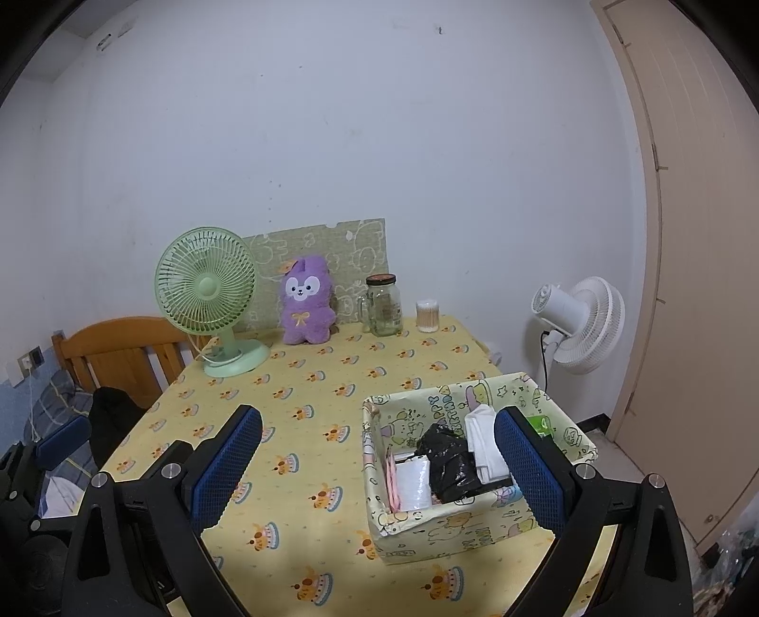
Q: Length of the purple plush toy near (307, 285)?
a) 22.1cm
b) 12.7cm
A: a) 22.1cm
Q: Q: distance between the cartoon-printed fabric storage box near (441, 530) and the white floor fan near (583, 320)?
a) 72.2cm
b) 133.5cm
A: a) 72.2cm
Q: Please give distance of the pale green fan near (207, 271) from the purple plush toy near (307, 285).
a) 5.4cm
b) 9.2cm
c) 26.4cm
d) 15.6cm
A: c) 26.4cm
